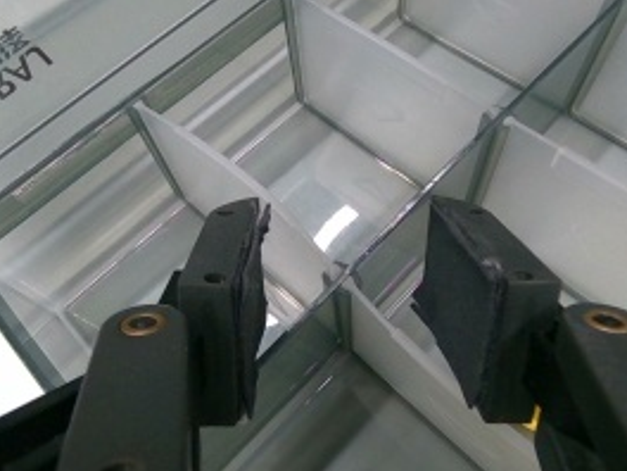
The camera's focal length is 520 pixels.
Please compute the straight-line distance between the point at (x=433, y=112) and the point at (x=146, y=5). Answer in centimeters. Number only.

13.1

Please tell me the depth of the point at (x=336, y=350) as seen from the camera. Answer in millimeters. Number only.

125

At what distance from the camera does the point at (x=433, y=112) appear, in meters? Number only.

0.121

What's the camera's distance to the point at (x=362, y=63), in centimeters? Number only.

12.7

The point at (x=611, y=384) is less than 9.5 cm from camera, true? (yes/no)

Yes.

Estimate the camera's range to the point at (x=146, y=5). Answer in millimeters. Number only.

195

